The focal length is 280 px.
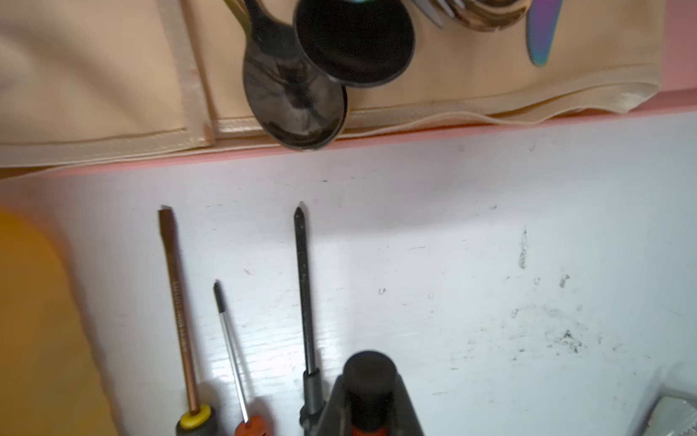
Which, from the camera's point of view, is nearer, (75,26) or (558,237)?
(75,26)

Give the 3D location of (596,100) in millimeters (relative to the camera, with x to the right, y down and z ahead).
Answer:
(117, -52, 128)

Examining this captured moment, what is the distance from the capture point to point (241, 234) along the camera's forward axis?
0.14m

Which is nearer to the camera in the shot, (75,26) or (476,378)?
(75,26)

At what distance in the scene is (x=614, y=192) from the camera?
0.510 feet

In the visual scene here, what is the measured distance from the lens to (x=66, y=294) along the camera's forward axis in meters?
0.13

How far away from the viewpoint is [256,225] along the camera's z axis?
0.14m

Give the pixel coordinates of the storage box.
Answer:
[8, 334]

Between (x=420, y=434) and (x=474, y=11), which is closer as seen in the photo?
(x=420, y=434)

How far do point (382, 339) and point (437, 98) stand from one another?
12.2cm

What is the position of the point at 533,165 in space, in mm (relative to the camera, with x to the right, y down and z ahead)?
(102, -26, 150)

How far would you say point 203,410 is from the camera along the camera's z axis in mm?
146

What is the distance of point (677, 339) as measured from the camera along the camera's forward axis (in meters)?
0.17

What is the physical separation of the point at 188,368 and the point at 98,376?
39 millimetres

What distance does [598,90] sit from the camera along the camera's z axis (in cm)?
13.0

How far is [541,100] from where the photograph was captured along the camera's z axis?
13.2 centimetres

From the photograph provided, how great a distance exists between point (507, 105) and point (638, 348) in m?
0.18

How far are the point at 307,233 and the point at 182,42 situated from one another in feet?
0.30
